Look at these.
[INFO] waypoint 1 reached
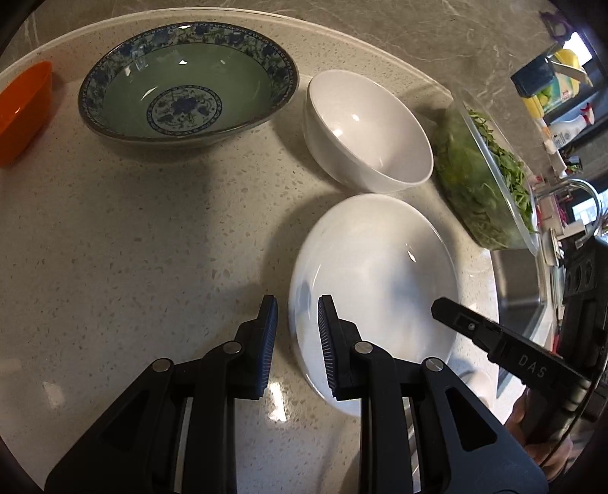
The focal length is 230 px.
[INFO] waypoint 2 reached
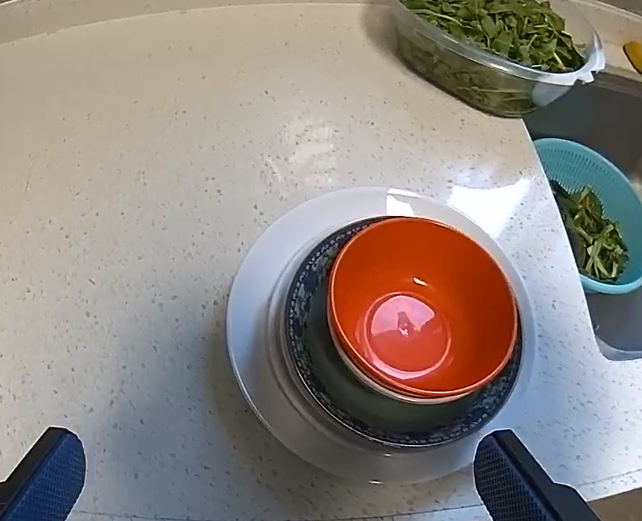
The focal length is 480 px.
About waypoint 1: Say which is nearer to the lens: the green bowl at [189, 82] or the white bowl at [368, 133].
green bowl
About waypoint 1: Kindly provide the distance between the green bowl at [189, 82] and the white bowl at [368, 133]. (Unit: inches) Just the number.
6.7
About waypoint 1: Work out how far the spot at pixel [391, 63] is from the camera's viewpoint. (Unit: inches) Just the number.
6.5
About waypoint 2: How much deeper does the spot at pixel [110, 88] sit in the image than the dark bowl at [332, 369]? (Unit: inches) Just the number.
8.3
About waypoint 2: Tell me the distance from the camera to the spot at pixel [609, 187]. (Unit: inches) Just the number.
26.8
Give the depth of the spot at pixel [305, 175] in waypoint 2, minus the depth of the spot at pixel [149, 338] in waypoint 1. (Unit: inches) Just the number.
12.2
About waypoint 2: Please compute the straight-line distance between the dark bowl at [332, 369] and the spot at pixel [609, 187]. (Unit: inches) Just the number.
26.0
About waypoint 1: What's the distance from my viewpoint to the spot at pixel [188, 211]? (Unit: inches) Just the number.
5.0
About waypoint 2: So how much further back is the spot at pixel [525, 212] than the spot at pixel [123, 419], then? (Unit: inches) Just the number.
4.3
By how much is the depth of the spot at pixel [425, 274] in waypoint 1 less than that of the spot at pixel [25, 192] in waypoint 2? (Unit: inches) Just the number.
8.7
